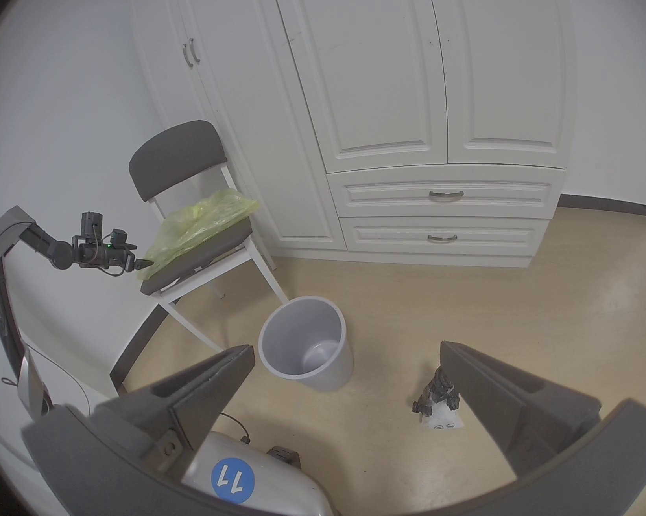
which of the point at (517, 283) and the point at (349, 94) does the camera see from farther away point at (517, 283)
The point at (228, 166) is how far from the camera? Report lengths in mm. 807
Looking at this photo, what's the depth of the point at (308, 104)? Report lengths in mm. 524
